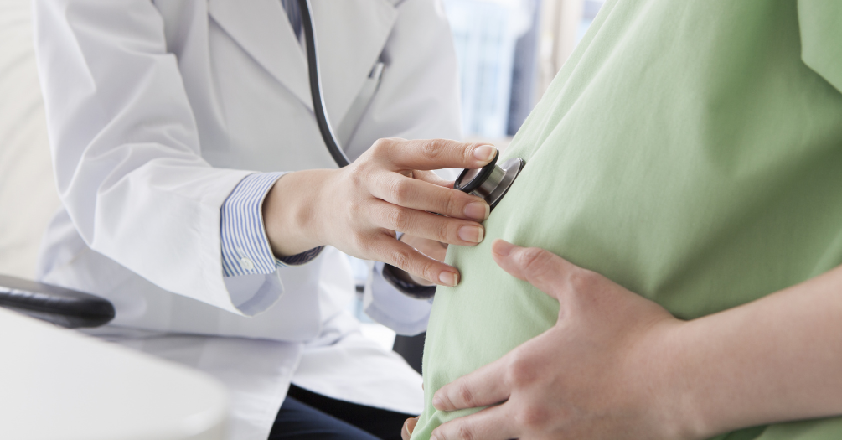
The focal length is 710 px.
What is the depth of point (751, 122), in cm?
34.1
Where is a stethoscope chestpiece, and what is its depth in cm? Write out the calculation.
Position in the image: (490, 179)
Edges: (459, 189), (524, 163)
Size in pixels = sqrt((524 - 459)^2 + (189 - 163)^2) = 70 px
True size: about 4.3 cm
Distance = focal length * true size / size in pixels = 710 * 4.3 / 70 = 43.6 cm
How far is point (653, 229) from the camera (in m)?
0.350
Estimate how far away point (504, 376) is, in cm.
37.3
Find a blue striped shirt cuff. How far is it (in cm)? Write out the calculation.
Position in the image: (251, 230)
Edges: (243, 178), (259, 273)
Size in pixels = sqrt((259 - 243)^2 + (273 - 178)^2) = 96 px
True size: about 7.4 cm
Distance = focal length * true size / size in pixels = 710 * 7.4 / 96 = 54.7 cm
